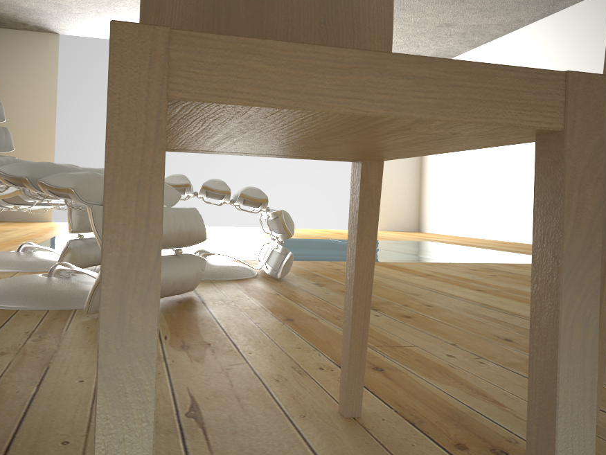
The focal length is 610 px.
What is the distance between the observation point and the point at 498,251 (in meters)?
5.26

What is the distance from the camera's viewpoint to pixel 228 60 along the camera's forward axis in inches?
16.9

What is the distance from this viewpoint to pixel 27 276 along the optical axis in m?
1.95

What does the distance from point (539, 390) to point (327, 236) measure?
20.5ft

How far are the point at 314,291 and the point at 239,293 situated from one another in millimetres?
305

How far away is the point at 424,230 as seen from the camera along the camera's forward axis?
9177 millimetres

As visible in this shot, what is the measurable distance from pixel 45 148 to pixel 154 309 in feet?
26.8

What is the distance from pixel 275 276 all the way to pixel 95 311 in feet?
3.42

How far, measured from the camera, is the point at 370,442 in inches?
33.4

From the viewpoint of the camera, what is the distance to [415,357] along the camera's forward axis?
1.34 m

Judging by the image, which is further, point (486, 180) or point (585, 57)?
point (486, 180)

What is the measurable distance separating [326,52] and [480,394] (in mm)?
823

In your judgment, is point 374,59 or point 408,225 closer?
point 374,59

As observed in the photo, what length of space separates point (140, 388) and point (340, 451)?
1.51ft

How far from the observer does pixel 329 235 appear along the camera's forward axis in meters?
7.14

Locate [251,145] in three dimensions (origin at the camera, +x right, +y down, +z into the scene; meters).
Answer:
(-0.06, -0.10, 0.72)

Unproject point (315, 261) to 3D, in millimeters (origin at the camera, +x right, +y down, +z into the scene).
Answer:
(73, 198, 3609)

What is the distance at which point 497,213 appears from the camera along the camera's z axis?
24.2ft

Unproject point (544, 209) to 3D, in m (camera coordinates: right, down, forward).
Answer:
(0.21, -0.02, 0.53)

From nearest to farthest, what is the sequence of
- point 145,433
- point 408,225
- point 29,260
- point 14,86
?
point 145,433, point 29,260, point 14,86, point 408,225

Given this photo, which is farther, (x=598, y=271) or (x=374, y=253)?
(x=374, y=253)

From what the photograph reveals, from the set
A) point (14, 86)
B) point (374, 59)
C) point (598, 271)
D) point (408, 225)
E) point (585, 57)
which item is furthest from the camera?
point (408, 225)

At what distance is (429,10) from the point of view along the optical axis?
6427 mm
